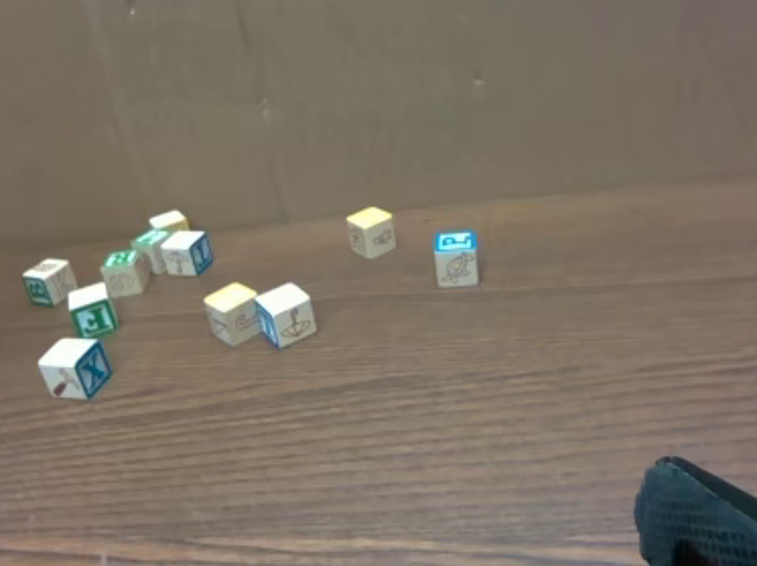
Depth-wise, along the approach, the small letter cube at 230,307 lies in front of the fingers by 33.2 cm.
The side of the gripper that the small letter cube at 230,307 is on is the left.
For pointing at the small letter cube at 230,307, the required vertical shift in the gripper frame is down.
